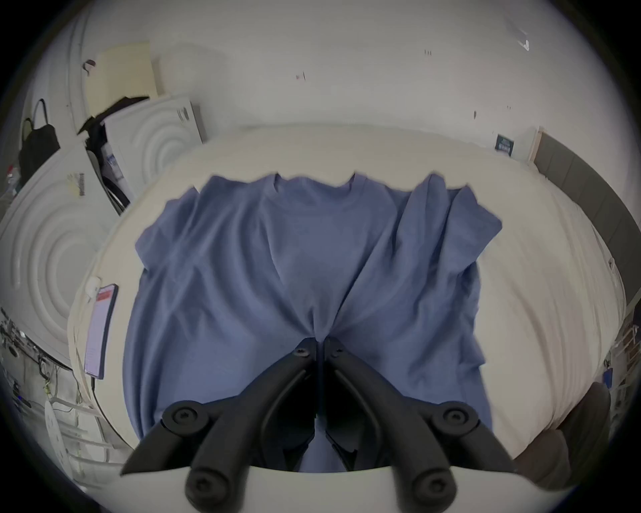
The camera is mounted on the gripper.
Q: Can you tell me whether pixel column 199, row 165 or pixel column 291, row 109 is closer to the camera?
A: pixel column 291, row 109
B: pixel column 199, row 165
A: B
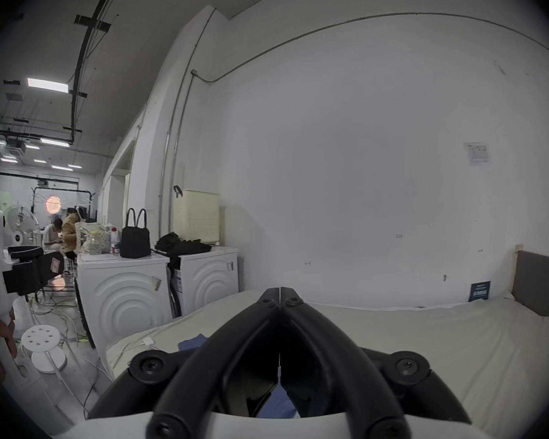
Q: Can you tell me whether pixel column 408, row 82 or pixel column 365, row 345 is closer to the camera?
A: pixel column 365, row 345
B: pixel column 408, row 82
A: A
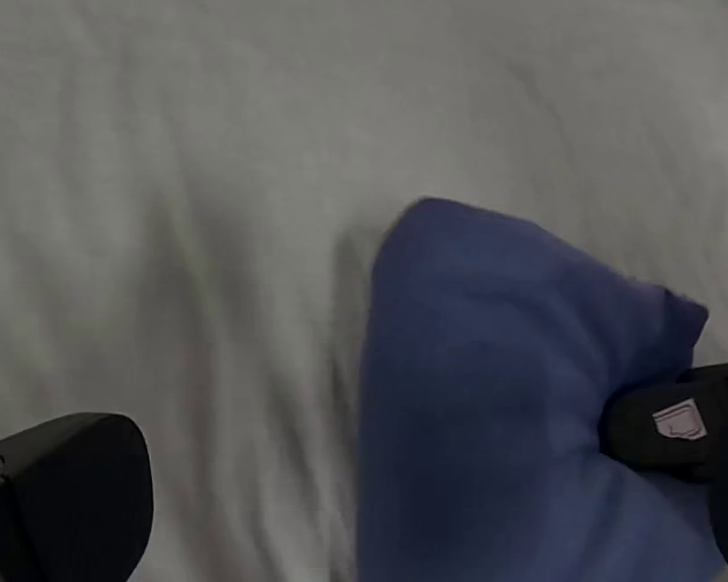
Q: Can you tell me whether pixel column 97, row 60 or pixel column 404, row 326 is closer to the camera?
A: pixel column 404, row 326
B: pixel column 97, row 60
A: A
